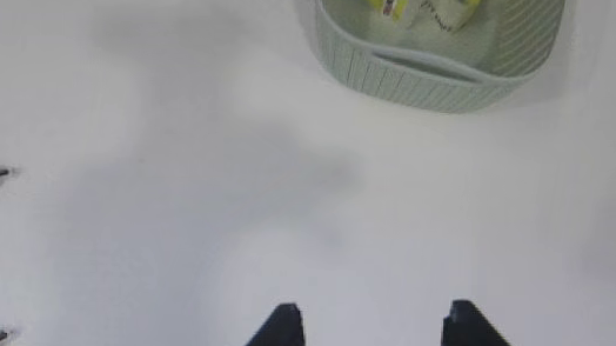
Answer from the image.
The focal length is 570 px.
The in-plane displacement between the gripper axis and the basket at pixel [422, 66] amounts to 3.6 cm right and 0.3 cm up.
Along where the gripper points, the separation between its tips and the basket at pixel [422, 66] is 24.4 cm.
